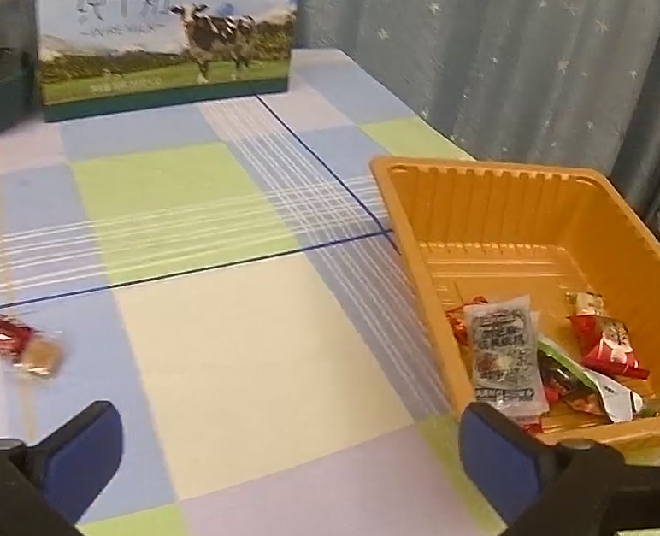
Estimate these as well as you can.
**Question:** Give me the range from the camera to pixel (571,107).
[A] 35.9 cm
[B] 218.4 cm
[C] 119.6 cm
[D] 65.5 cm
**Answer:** [C] 119.6 cm

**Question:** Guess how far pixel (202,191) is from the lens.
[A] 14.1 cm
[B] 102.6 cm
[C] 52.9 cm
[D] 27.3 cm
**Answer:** [C] 52.9 cm

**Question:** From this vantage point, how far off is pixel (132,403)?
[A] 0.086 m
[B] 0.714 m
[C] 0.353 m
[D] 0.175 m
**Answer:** [C] 0.353 m

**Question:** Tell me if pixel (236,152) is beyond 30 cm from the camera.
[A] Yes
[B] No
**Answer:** [A] Yes

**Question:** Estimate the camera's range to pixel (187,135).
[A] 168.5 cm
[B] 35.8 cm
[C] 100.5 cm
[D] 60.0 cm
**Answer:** [D] 60.0 cm

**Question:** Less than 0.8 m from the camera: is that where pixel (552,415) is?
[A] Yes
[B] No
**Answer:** [A] Yes

